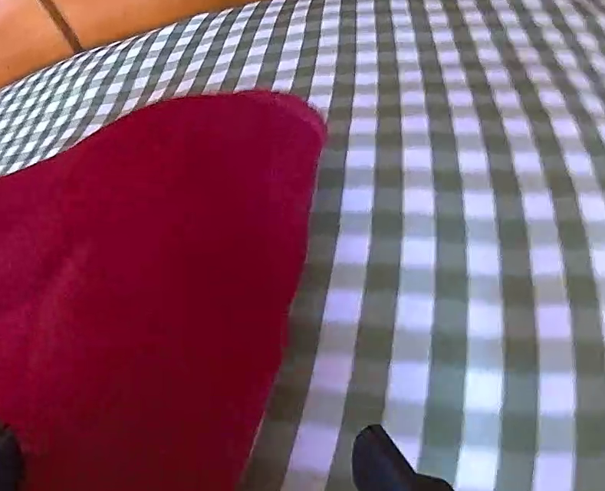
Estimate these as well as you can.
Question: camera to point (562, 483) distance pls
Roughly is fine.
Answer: 12 cm

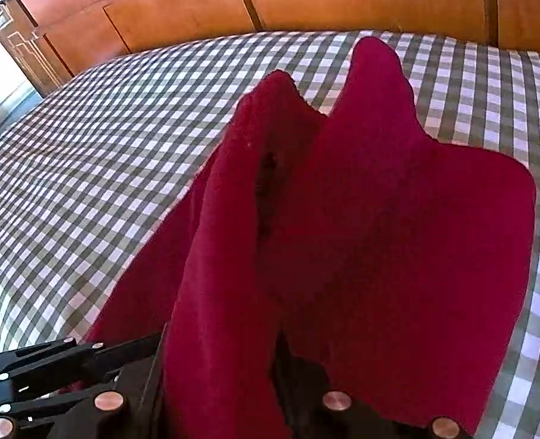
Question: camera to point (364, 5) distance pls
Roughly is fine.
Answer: 44 cm

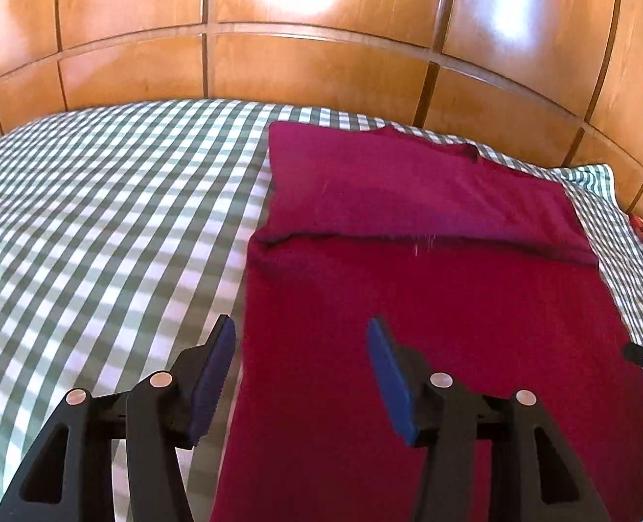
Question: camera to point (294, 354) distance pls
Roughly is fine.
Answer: 17 cm

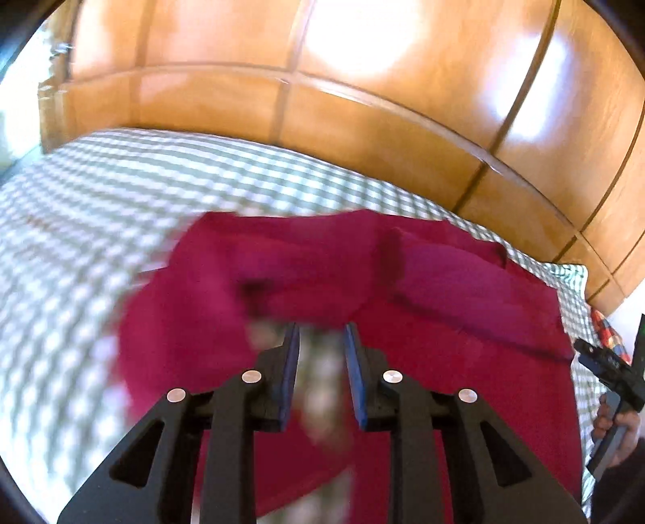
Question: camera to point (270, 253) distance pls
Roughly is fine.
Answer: 20 cm

